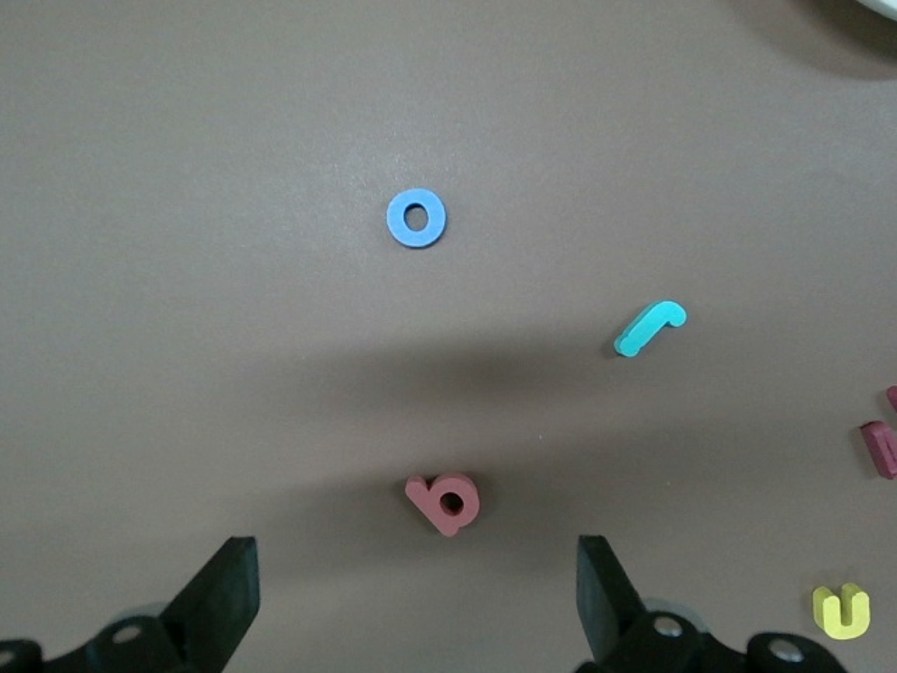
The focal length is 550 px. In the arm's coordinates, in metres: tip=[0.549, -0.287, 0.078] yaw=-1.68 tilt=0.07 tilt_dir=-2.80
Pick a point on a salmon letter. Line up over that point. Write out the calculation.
Salmon letter: pixel (443, 502)
Where the gripper would land: (424, 450)
Error right in the picture ≈ 0.009 m
Error up in the picture ≈ -0.025 m
Picture right, in the arm's axes = (cos(yaw), sin(yaw)) = (cos(-1.68), sin(-1.68)) = (-0.109, -0.994)
Picture up, in the arm's axes = (-sin(yaw), cos(yaw)) = (0.994, -0.109)
Move = error right × picture right + error up × picture up = 0.009 × (-0.109, -0.994) + (-0.025) × (0.994, -0.109) = (-0.026, -0.006) m
New position = tip + move = (0.549, -0.287) + (-0.026, -0.006) = (0.523, -0.293) m
Length of the move = √((-0.026)² + (-0.006)²) = 0.027 m
Lined up before the move (within 0.02 m)? 0.027 ≥ 0.02, so no
